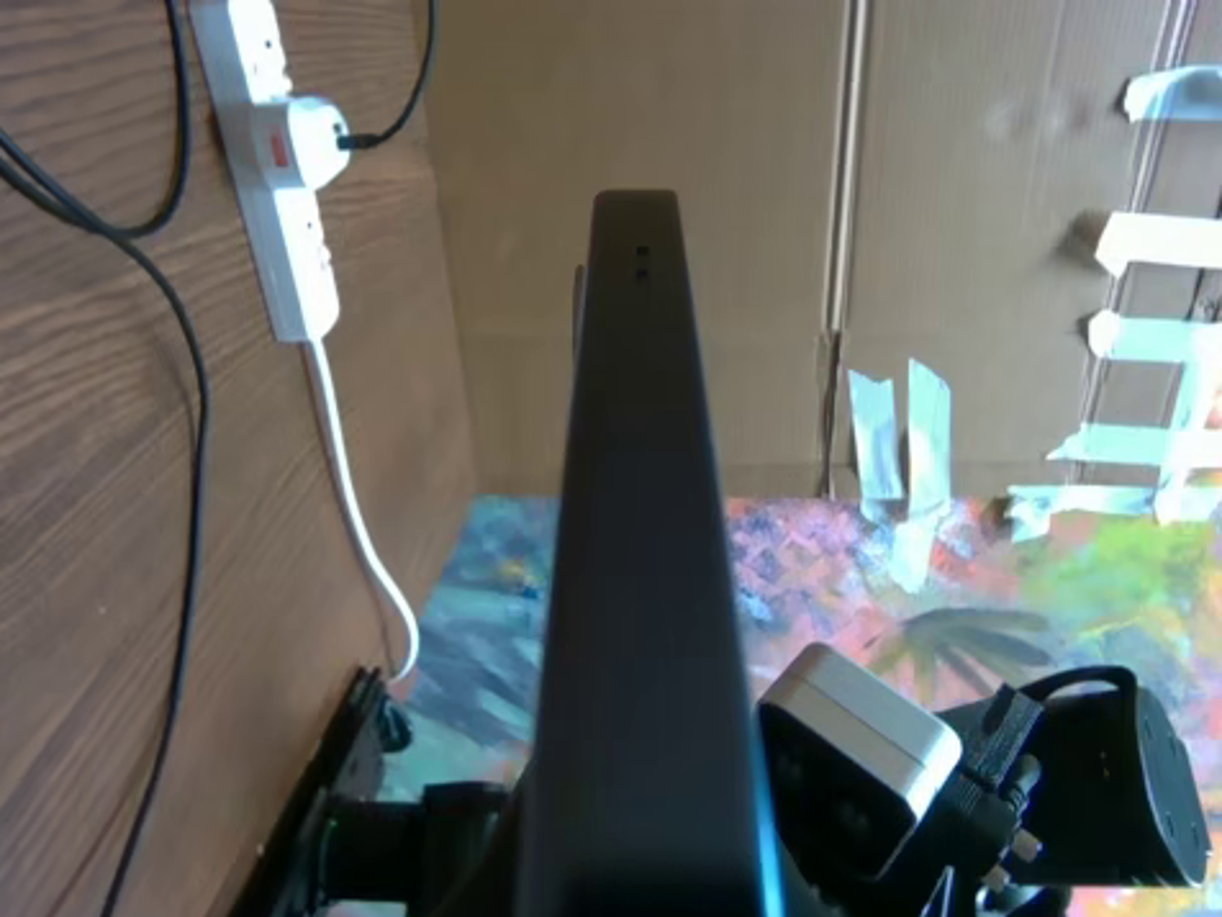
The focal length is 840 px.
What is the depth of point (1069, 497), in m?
1.050
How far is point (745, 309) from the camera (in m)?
0.948
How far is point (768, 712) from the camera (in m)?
0.193
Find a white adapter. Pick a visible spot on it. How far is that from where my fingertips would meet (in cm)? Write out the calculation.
Where the fingertips would meet: at (641, 759), depth ~ 9.5 cm
White adapter: at (278, 129), depth ~ 48.0 cm
Ahead = object depth - fingertip depth = 48.0 - 9.5 = 38.5 cm
Right of the fingertips ~ -21.4 cm
Down from the fingertips ~ -22.7 cm
Straight-line distance = sqrt(ahead**2 + right**2 + down**2) = sqrt(38.5**2 + (-21.4)**2 + (-22.7)**2) = 49.6 cm
